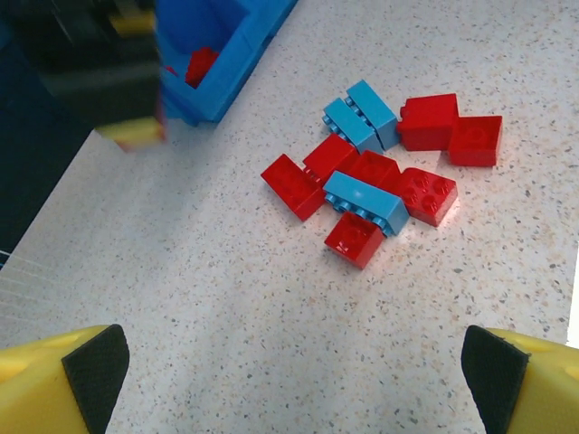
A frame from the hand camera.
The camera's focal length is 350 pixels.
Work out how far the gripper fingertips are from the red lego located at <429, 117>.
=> Approximately 23.8 cm
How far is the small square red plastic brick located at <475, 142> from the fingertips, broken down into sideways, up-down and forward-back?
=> 13.1 cm to the right / 0.5 cm up / 18.6 cm forward
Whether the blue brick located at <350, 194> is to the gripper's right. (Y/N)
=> Y
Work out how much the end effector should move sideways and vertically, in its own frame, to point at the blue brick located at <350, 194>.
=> 4.3 cm to the right / 3.6 cm down
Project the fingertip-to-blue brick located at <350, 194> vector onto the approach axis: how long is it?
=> Approximately 18.4 cm
